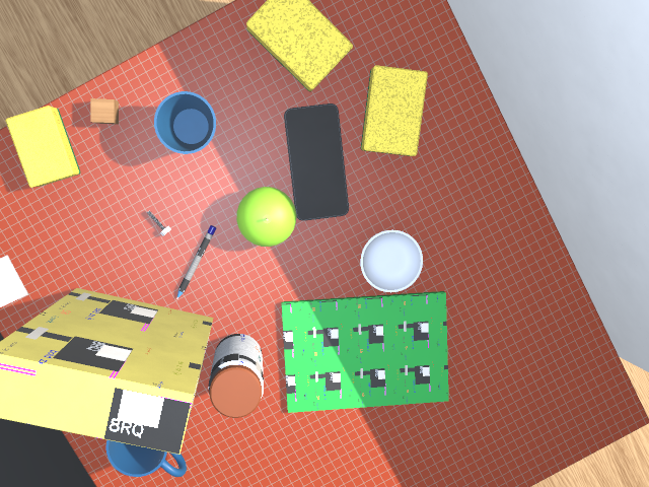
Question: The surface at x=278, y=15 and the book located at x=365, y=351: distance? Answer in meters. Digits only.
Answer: 0.438

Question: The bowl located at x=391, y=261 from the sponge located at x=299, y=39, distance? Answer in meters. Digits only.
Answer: 0.304

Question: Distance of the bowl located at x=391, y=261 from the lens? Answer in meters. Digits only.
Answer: 0.865

